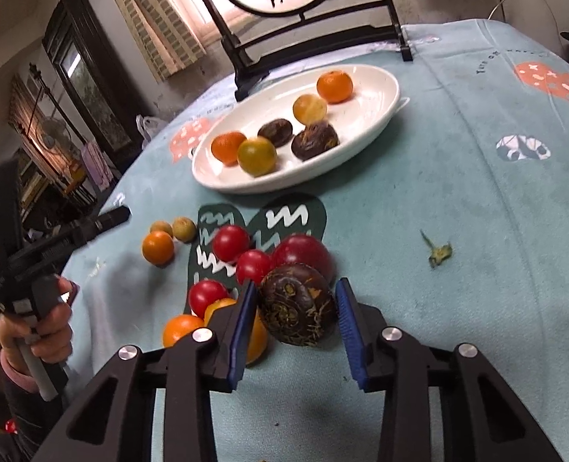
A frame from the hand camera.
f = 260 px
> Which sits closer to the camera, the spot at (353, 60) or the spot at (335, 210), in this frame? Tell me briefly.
Looks like the spot at (335, 210).
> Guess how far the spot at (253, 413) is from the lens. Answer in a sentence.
The depth is 125mm.
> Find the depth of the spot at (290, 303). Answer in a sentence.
Its depth is about 110mm.
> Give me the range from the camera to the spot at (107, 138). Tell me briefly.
Roughly 1494mm.
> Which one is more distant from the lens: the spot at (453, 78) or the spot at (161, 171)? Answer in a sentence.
It's the spot at (161, 171).
